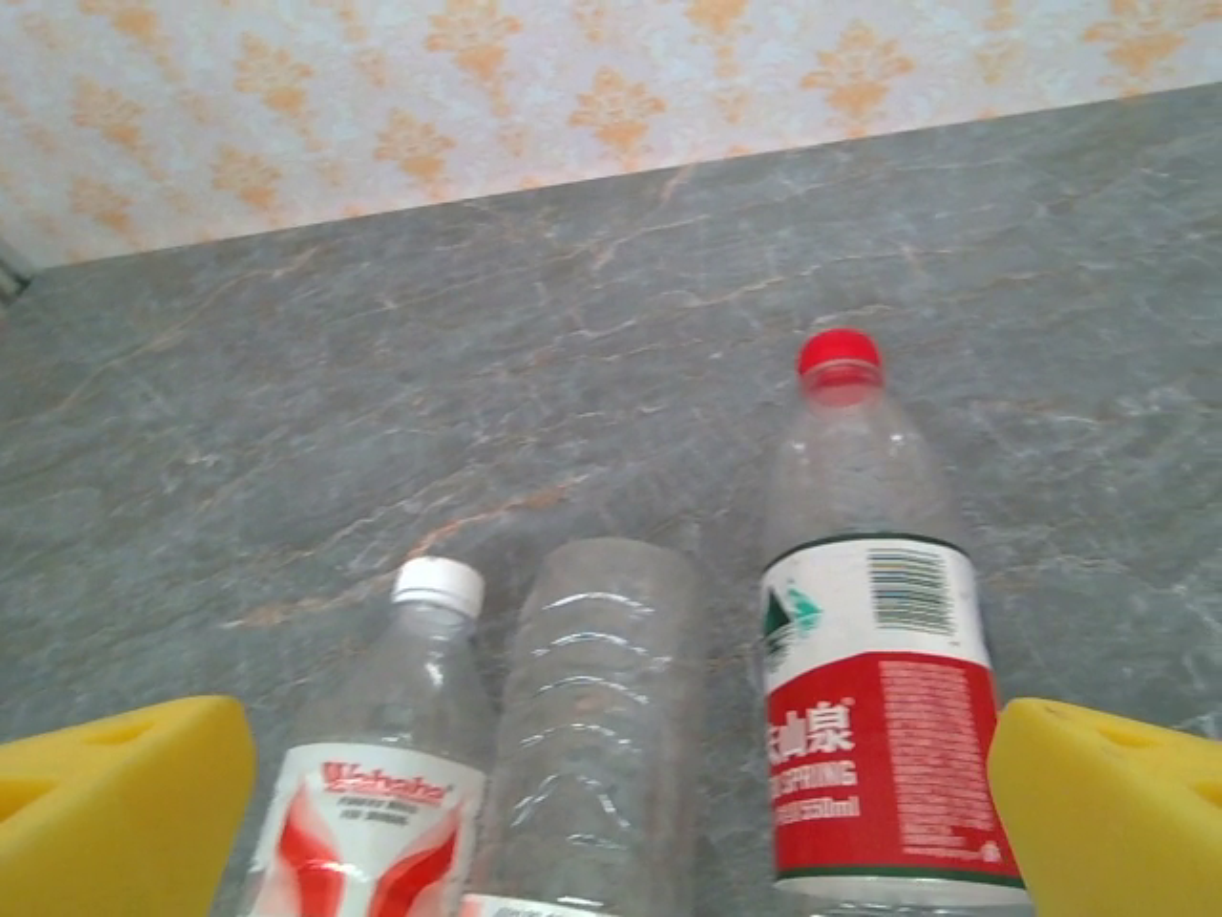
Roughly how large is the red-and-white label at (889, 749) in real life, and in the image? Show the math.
Real size ~ 8.8 cm
Edge pixels: (874, 538), (898, 875)
Apparent size = sqrt((898 - 874)**2 + (875 - 538)**2) = 338 px
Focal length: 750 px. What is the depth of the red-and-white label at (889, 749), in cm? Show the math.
Distance = focal length * real size / apparent size = 750 * 8.8 / 338 = 19.5 cm
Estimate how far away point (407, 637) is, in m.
0.262
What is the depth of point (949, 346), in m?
0.332
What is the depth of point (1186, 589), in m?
0.246
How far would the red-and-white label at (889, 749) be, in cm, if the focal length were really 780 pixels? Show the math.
Distance = focal length * real size / apparent size = 780 * 8.8 / 338 = 20.3 cm
